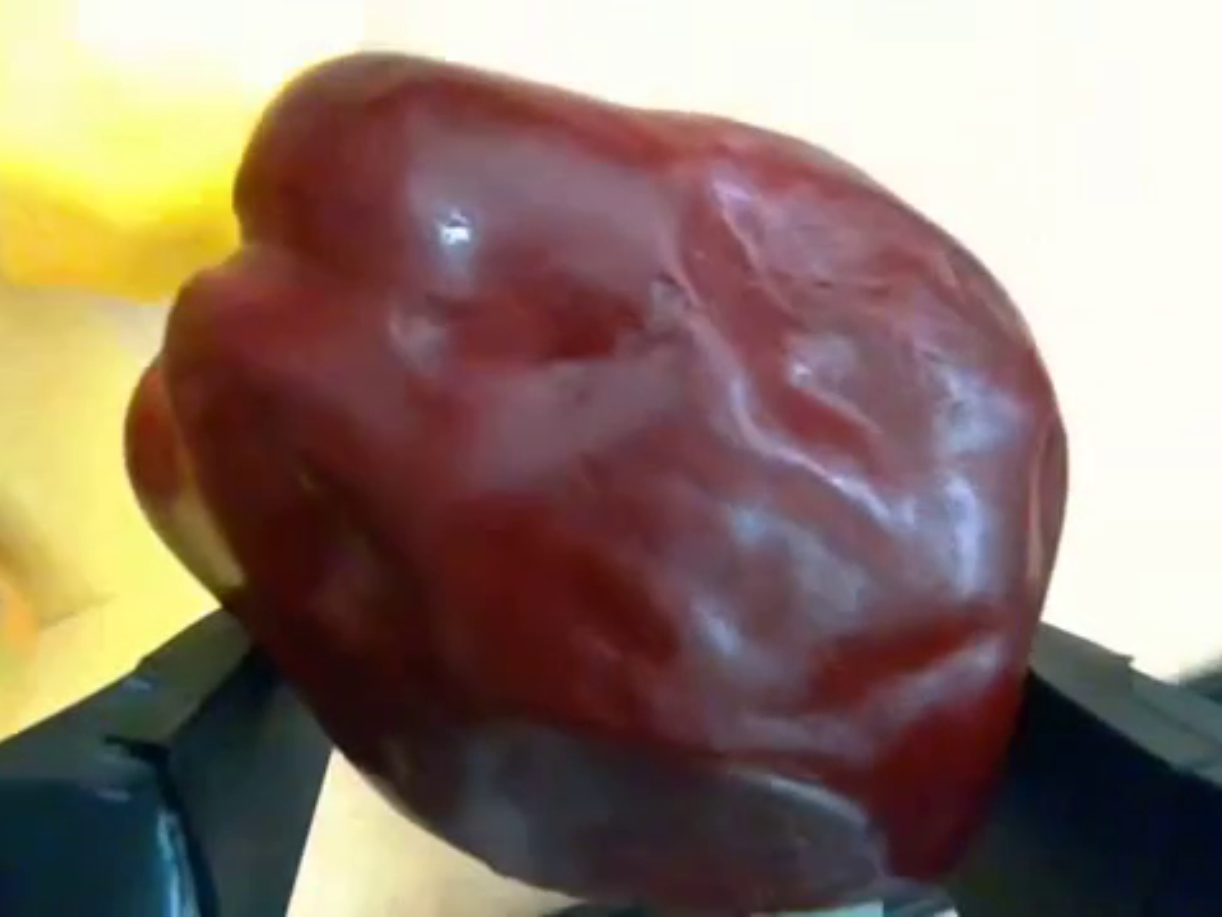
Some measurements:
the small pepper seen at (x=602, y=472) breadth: 8.3 centimetres
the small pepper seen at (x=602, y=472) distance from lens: 6.4 centimetres
